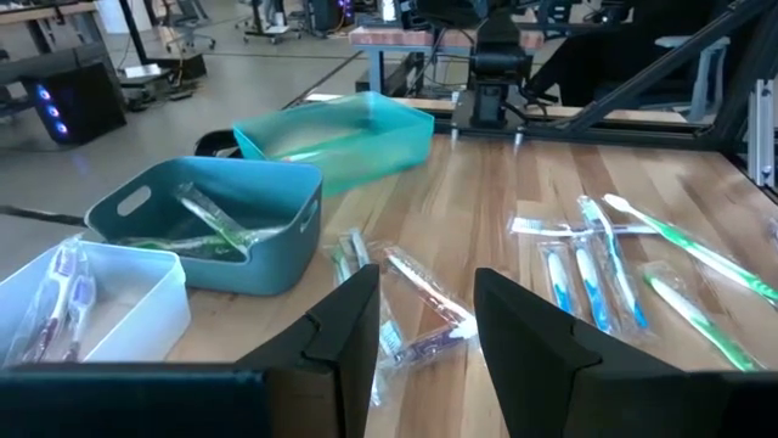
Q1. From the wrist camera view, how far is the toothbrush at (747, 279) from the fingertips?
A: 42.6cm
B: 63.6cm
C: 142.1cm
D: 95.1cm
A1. A

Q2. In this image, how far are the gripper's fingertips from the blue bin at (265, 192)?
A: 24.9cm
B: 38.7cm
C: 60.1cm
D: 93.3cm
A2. B

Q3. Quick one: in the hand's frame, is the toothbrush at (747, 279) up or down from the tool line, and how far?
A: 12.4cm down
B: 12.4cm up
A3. A

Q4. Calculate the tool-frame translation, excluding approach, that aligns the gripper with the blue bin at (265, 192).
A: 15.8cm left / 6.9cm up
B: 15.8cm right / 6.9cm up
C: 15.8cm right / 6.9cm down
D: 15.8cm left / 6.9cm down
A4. D

